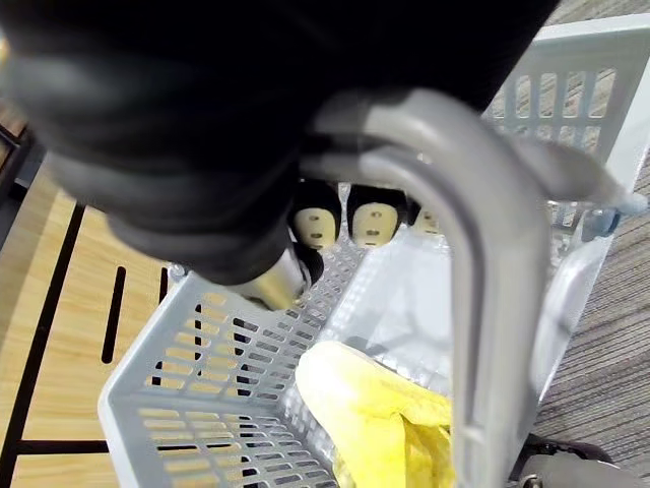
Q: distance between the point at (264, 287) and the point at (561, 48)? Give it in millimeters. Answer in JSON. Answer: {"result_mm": 248}
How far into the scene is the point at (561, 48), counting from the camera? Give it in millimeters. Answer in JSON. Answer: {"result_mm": 196}
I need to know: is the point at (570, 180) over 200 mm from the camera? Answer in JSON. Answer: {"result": false}
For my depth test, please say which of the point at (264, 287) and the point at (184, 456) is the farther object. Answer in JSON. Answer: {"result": "point at (184, 456)"}
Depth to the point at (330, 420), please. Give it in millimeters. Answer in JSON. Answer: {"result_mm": 321}
